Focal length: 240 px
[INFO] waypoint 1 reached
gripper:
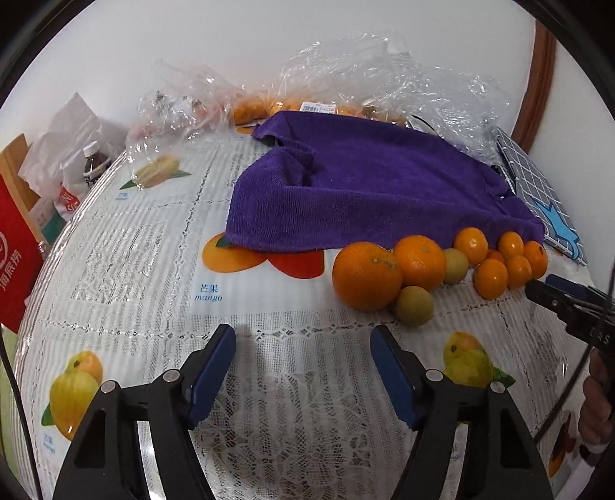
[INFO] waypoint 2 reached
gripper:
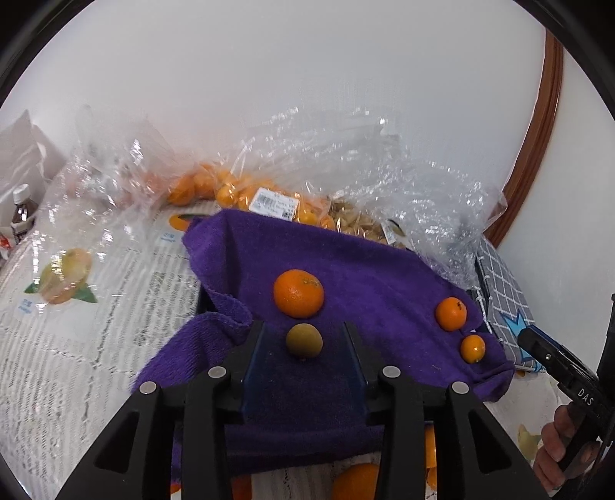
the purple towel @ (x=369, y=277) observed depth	278 mm
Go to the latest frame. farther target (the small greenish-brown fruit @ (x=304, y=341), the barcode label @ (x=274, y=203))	The barcode label
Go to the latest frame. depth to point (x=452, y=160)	420 mm
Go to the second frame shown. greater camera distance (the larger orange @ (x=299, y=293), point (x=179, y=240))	Point (x=179, y=240)
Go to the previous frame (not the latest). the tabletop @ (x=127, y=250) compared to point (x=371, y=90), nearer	The tabletop @ (x=127, y=250)
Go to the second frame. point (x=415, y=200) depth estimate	332 mm
